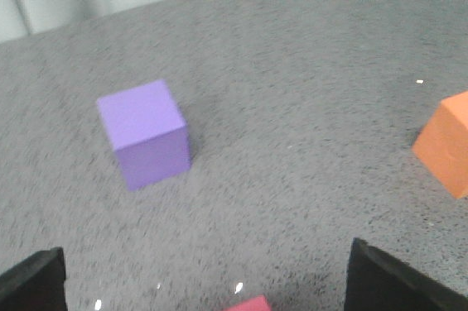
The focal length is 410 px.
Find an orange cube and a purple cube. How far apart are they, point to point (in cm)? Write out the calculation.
Orange cube: at (441, 145), depth: about 33.8 cm
Purple cube: at (145, 124), depth: about 33.2 cm
Gap in the image plane: about 24.4 cm
Depth gap = 33.8 - 33.2 = 0.6 cm
Straight-line distance = sqrt(gap in the image plane^2 + depth gap^2) = sqrt(24.4^2 + 0.6^2) = 24.4 cm
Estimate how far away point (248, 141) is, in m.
0.395
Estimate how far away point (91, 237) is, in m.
0.343
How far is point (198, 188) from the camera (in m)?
0.367
